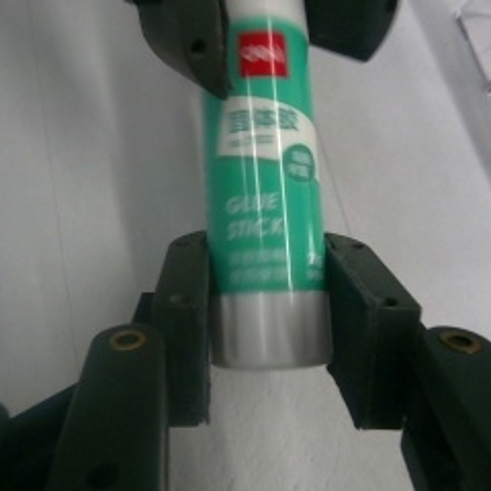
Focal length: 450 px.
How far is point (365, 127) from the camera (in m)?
0.17
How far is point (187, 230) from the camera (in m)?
0.13
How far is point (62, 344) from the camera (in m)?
0.11
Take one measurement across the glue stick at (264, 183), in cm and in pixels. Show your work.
True span ≈ 2.1 cm
Opposite edges: (206, 187), (319, 181)
Span in pixels = √((319 − 206)² + (187 − 181)²) = 113 px
